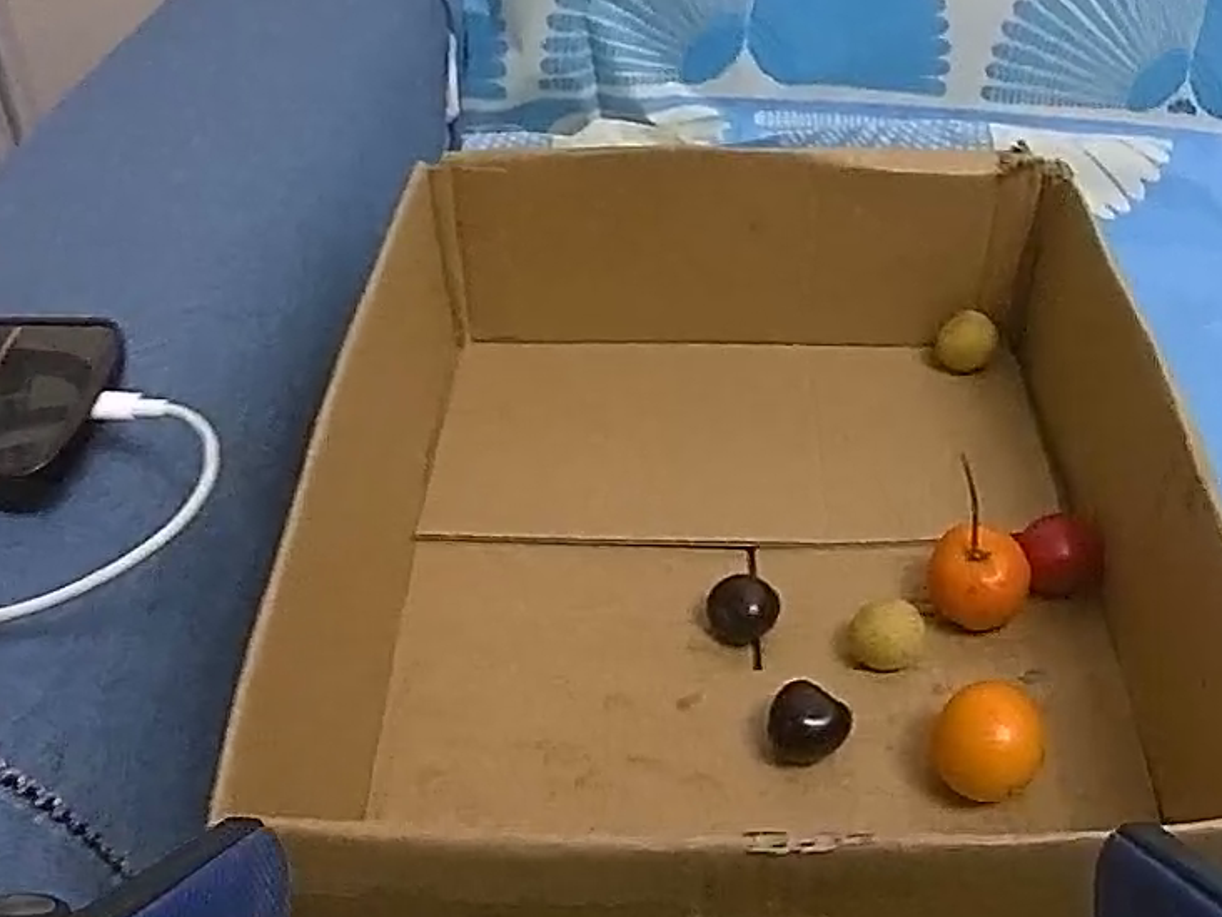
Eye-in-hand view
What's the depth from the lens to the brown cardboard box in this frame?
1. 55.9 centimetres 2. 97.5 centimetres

1.

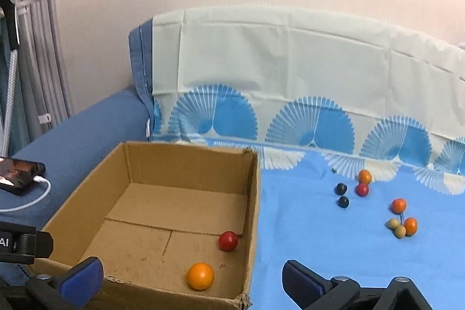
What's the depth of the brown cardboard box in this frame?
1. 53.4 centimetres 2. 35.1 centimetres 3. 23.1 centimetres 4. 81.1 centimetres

1.

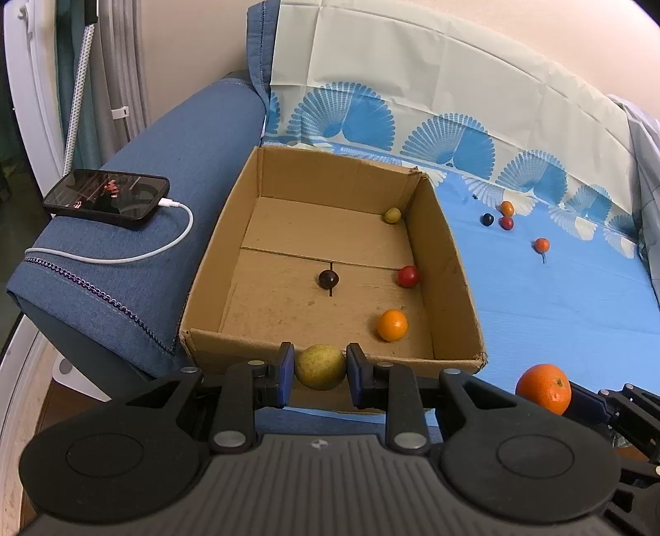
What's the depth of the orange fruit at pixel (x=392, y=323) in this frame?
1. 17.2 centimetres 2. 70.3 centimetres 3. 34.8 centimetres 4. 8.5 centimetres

3.

